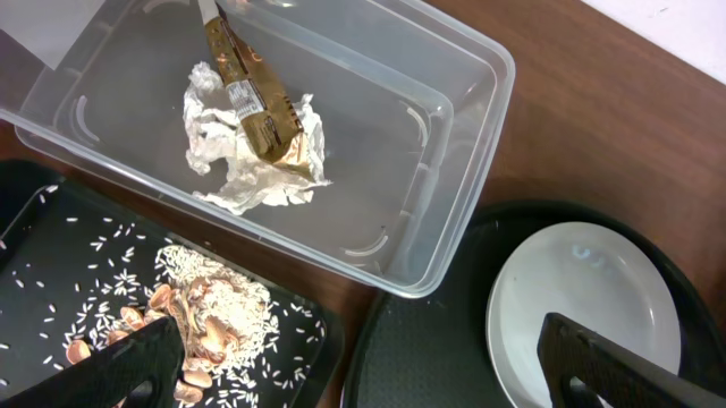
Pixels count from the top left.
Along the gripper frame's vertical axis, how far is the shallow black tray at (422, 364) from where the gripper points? Go 18.4 centimetres down.
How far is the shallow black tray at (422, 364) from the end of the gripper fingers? 24.0 centimetres from the fingertips.
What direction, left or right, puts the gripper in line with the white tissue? Left, no doubt.
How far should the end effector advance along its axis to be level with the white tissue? About 17.1 centimetres along the axis.
